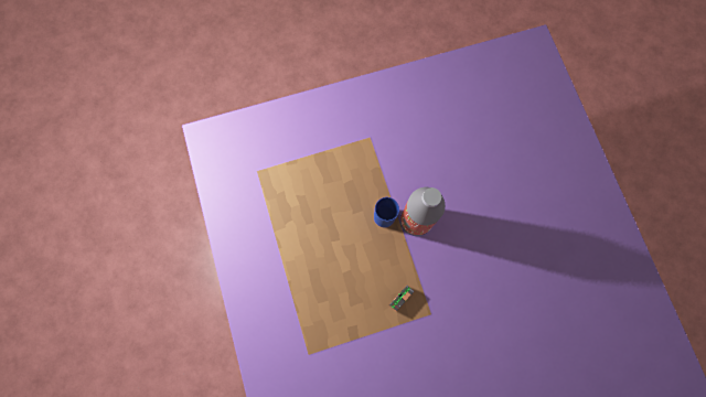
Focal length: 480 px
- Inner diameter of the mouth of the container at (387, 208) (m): 0.044
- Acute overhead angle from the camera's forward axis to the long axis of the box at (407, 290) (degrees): 42
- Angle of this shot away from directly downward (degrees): 14
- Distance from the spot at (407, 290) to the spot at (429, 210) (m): 0.198
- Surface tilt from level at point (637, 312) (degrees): 0
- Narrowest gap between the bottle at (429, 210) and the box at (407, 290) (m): 0.100
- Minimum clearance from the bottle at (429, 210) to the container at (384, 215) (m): 0.010
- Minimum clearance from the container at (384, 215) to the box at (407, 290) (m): 0.121
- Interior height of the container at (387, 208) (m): 0.071
